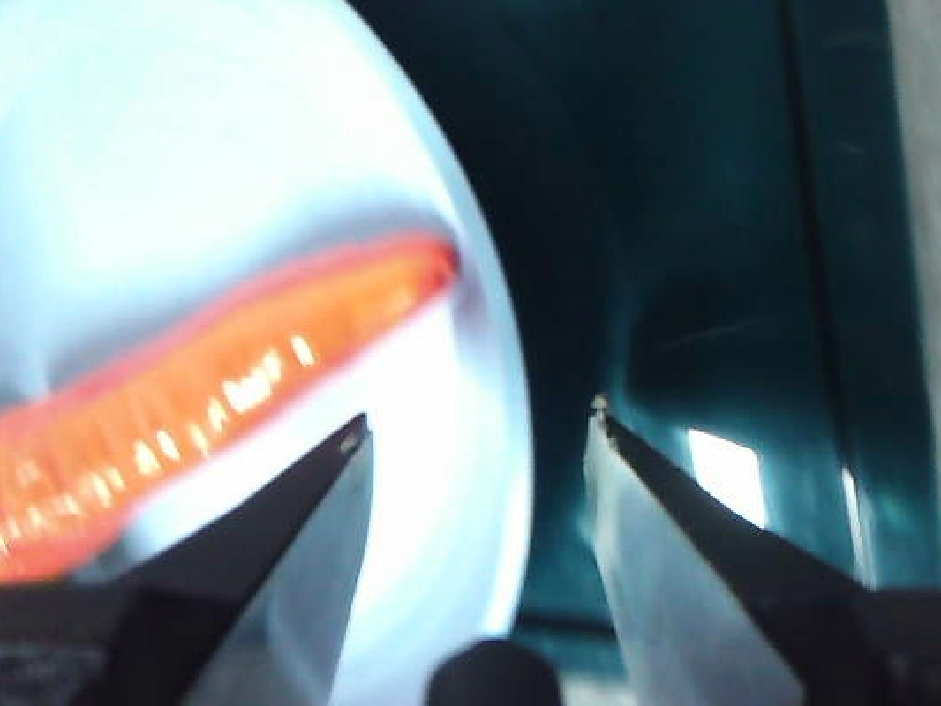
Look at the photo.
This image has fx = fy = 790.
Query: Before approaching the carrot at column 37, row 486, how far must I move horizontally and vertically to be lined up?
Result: 9.4 centimeters left; 2.9 centimeters down
